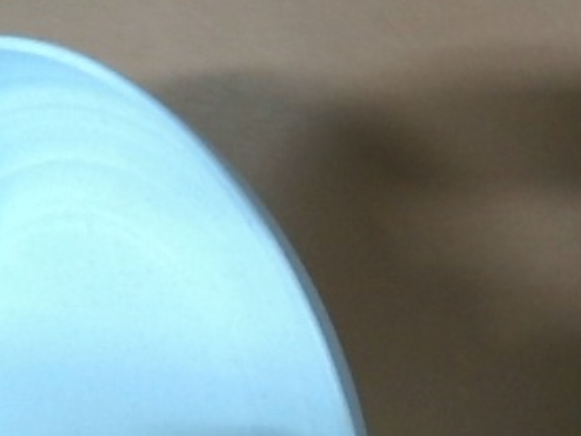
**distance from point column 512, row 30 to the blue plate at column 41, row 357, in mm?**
It's about 155 millimetres.

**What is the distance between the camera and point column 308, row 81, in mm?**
I'd say 263 millimetres.

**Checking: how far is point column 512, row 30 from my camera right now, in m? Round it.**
I'd say 0.22 metres.

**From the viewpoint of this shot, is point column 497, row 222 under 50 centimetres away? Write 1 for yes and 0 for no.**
1

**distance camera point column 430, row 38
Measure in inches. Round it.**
Depth: 9 inches.

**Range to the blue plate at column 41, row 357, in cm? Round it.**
About 23 centimetres from the camera.

